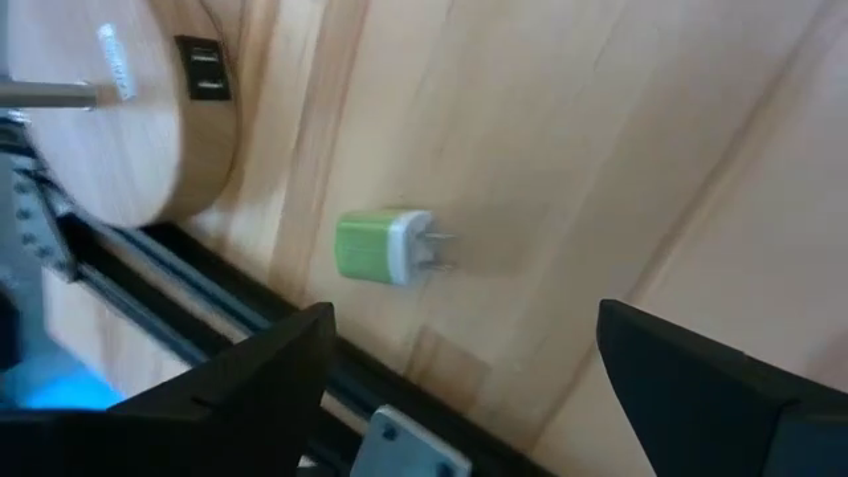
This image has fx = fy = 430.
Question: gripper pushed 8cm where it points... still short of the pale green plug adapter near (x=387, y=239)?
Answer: no

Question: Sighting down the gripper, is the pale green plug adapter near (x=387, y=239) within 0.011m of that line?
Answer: no

